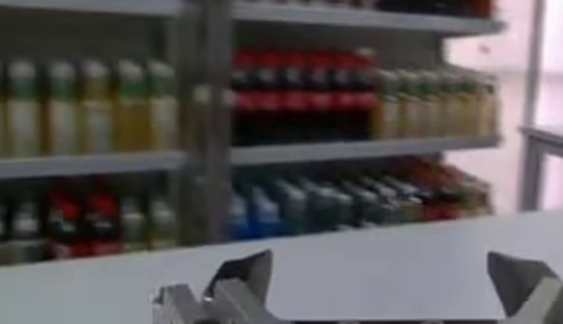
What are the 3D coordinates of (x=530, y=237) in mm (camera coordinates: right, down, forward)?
(299, 90, 669)

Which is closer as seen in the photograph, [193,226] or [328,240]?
[328,240]

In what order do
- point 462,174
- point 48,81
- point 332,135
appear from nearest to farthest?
1. point 48,81
2. point 332,135
3. point 462,174

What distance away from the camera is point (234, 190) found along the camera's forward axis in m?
1.646

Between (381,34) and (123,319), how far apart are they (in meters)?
1.604

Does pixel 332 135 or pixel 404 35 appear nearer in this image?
pixel 332 135

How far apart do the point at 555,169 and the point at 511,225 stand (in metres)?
2.264

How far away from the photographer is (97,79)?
1.337 metres

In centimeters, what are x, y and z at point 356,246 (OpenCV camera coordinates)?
(8.3, 9.0, 62.2)

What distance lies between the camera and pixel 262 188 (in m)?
1.655

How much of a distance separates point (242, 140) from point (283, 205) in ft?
0.759

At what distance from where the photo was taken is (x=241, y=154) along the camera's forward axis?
1.431 meters

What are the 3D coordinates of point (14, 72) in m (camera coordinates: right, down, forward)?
(-0.563, -0.193, 1.289)

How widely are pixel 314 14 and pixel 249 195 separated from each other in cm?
51.9

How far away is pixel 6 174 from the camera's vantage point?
1268 mm

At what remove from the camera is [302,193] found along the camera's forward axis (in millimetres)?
1560

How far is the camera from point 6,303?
19.27 inches

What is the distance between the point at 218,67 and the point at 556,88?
1.956 m

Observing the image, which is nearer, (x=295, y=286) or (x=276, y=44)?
(x=295, y=286)

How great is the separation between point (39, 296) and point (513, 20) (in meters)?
2.383

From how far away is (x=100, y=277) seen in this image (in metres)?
0.538

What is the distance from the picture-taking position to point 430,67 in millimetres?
1984

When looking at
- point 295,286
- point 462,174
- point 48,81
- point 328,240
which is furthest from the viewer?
point 462,174
